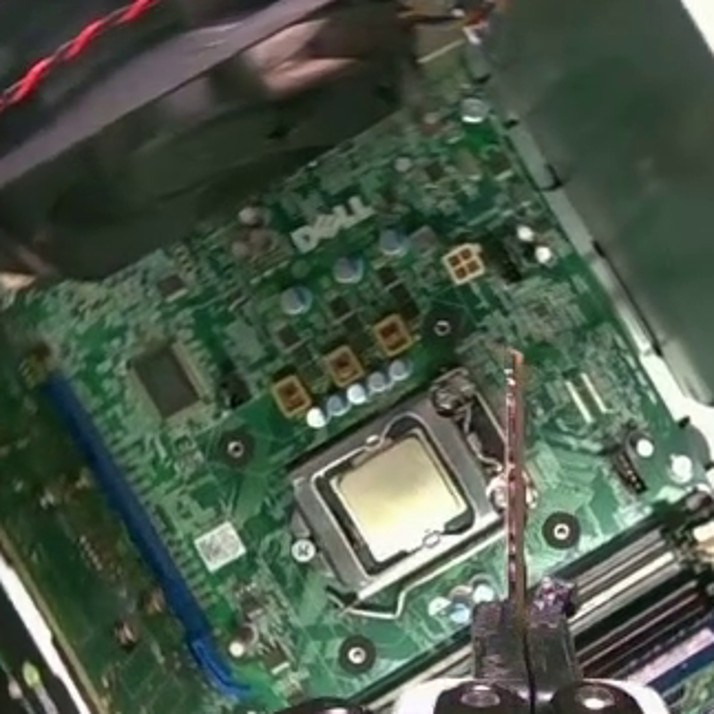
The width of the processor socket at (x=392, y=498) is 6.4 cm.
The processor socket at (x=392, y=498) has a depth from the camera of 27.3 cm.
